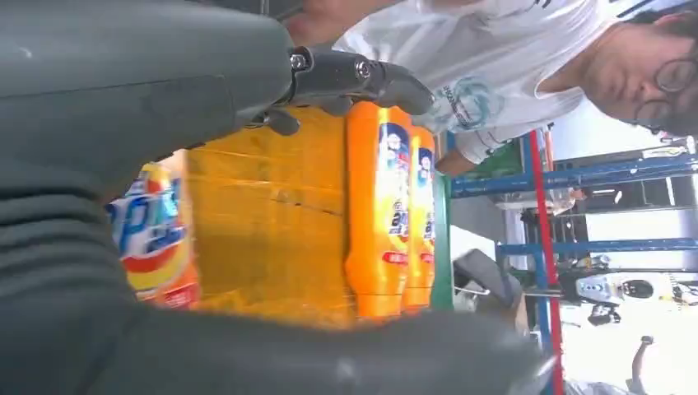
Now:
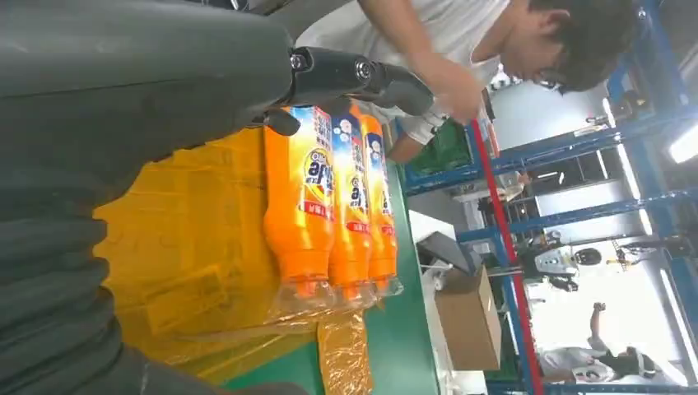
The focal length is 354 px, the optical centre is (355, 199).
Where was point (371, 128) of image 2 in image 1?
[423, 143]
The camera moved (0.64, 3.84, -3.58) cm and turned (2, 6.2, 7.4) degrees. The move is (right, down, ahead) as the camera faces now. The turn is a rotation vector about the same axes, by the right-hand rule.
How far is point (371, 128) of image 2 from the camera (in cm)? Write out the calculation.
In image 1: (423, 143)
Lens distortion: small
With the camera's turn undone = (423, 143) rotated by (-2, -6.2, -7.4) degrees = (377, 151)
Shift in y = 151 - 128 = 23 px
Pixels from centre = 151 - 199 = -48 px
Depth = (focal length · move down - pixels from centre · move ahead) / shift = (354 · 3.84 - (-48) · (-3.58)) / 23 = (1359.36 - 171.84) / 23 = 1187.52 / 23 = 51.6 cm
